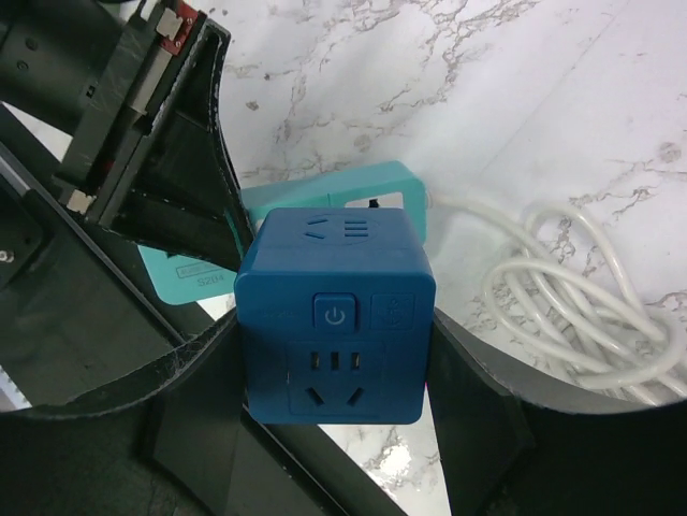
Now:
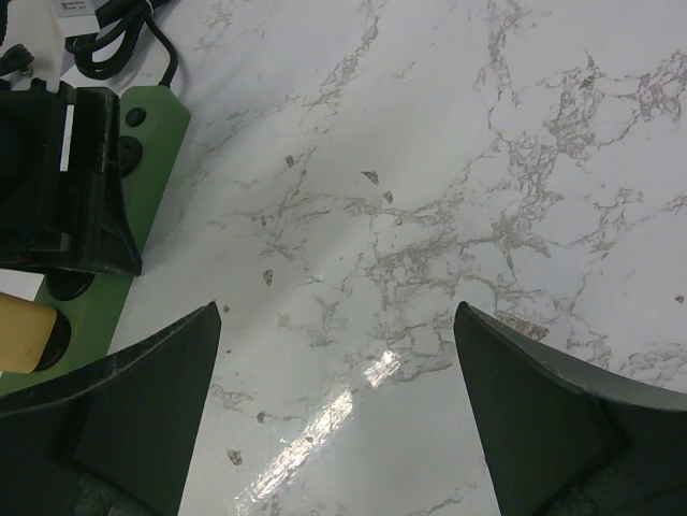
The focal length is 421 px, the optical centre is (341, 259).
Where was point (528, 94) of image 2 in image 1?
out of view
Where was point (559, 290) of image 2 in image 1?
out of view
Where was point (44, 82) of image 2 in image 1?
moved
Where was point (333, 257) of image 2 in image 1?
out of view
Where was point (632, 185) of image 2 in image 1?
out of view
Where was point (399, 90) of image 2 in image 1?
out of view
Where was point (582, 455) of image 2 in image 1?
on the gripper
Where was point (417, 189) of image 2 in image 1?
out of view
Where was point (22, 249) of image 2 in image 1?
moved
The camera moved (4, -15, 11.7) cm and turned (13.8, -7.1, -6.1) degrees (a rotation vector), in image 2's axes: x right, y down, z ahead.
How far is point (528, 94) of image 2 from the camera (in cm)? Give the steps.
Same point in image 1: out of view, so can't triangulate
Depth by eye: about 25.8 cm
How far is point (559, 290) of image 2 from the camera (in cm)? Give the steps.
Same point in image 1: out of view, so can't triangulate
Depth by eye: about 21.2 cm
